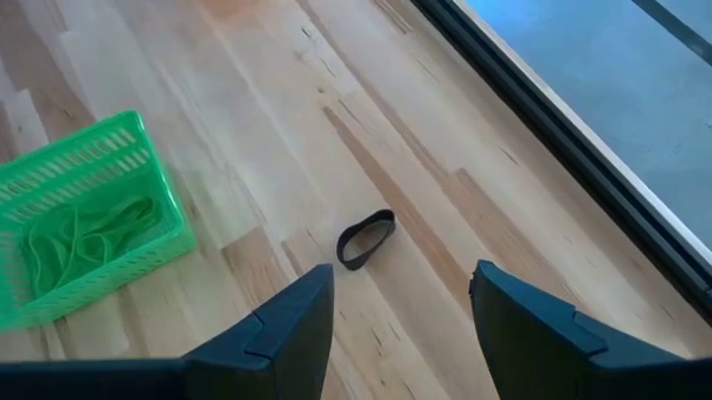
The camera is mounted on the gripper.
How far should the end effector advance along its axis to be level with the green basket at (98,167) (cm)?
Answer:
20.2
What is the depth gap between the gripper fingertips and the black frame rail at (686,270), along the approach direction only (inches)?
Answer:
5.8
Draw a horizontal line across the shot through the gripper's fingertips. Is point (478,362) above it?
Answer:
no
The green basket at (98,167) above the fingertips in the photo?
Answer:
yes
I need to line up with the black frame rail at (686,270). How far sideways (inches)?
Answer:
right: 8.5
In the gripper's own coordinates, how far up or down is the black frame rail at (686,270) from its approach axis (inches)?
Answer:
down: 3.1
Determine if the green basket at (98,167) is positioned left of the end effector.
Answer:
yes
